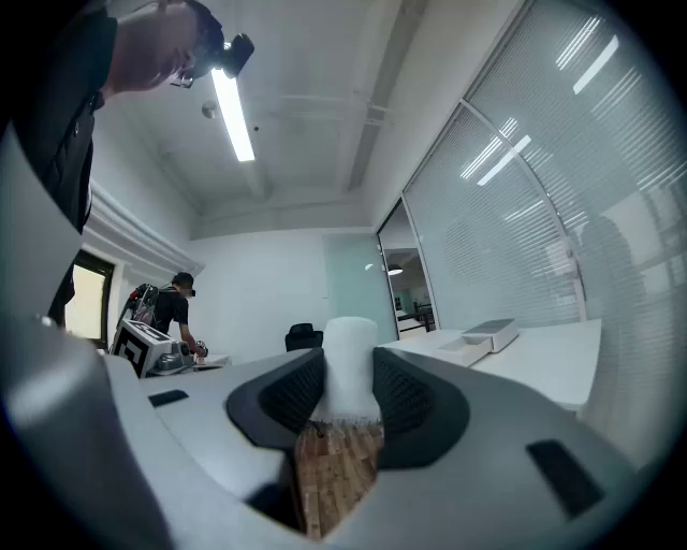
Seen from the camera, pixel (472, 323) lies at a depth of 95.2 cm.
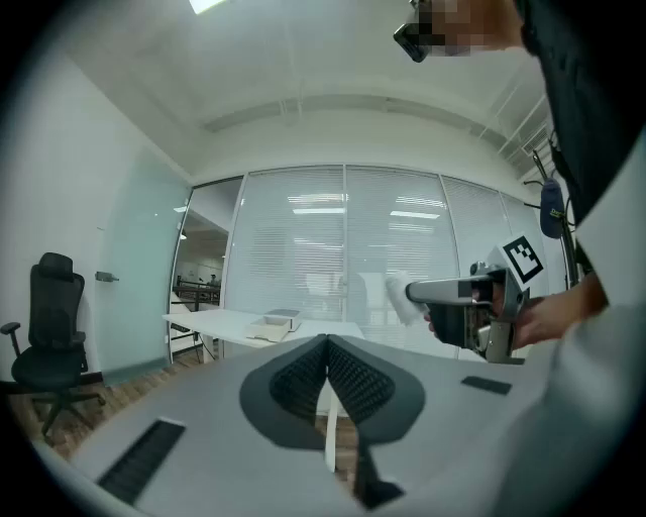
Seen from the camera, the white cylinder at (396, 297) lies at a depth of 19.8 cm.
